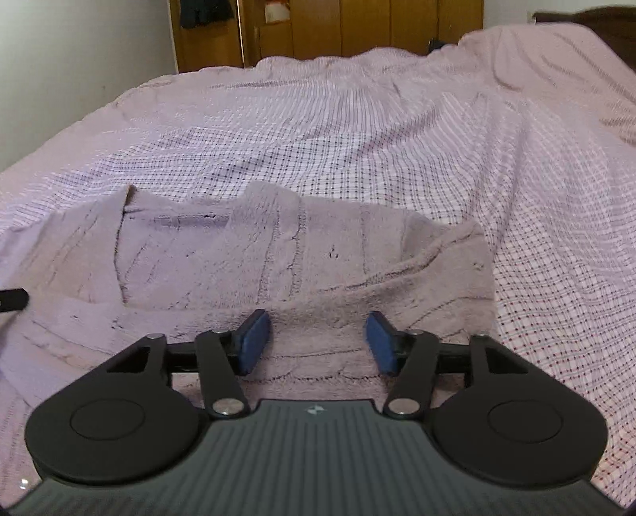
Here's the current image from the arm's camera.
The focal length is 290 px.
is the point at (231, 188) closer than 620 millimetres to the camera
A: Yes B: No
A

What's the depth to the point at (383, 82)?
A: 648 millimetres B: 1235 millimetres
A

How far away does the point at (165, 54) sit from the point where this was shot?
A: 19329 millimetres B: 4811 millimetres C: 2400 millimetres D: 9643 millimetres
C

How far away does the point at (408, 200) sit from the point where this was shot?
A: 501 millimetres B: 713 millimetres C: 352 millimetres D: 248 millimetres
D

